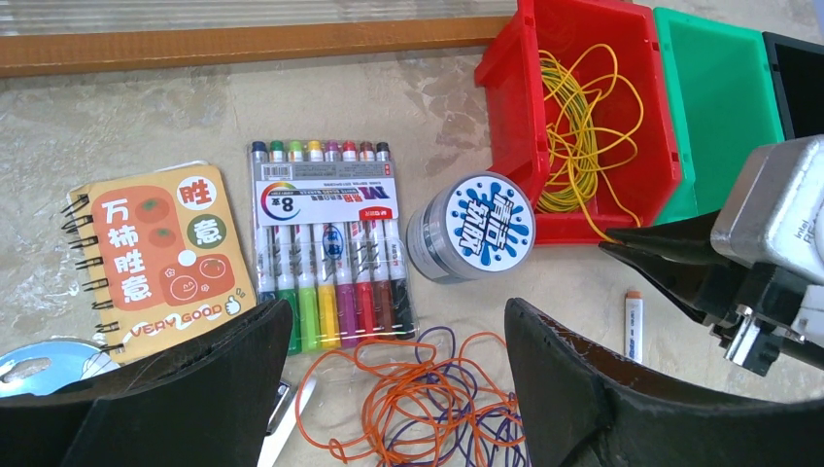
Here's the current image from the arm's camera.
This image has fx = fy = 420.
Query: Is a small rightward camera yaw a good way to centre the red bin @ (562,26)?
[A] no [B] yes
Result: B
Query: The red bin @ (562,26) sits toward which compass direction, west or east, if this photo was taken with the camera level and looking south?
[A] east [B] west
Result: B
